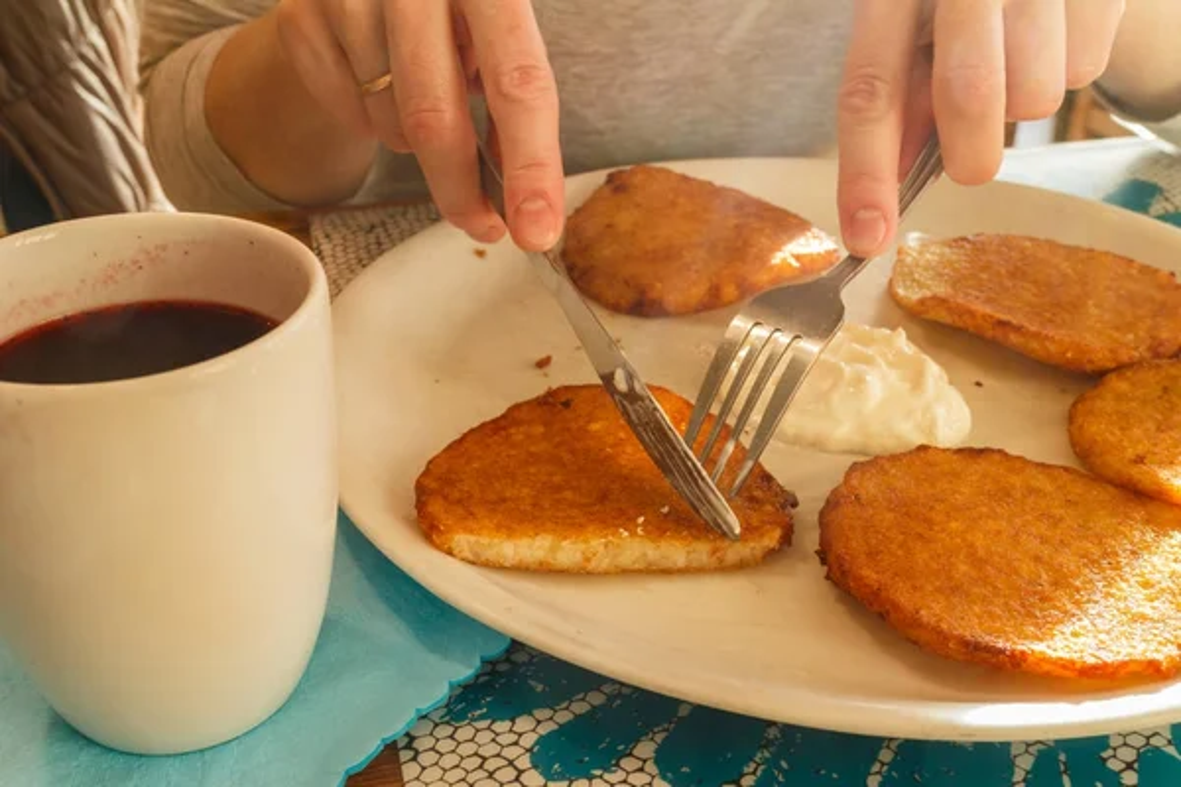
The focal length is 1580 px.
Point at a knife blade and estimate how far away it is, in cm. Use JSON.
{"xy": [622, 380], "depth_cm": 41.7}
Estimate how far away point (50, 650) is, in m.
0.34
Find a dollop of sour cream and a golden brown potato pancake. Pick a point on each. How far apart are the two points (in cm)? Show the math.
Dollop of sour cream: at (874, 398), depth ≈ 45.6 cm
Golden brown potato pancake: at (581, 496), depth ≈ 40.3 cm
Offset across the image ≈ 8.8 cm
Depth offset = 45.6 − 40.3 = 5.3 cm
Straight-line distance = √(offset across the image² + depth offset²) = √(8.8² + 5.3²) = 10.3 cm
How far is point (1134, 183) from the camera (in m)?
0.64
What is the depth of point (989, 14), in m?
0.41
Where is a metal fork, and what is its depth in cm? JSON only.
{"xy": [780, 341], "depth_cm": 45.1}
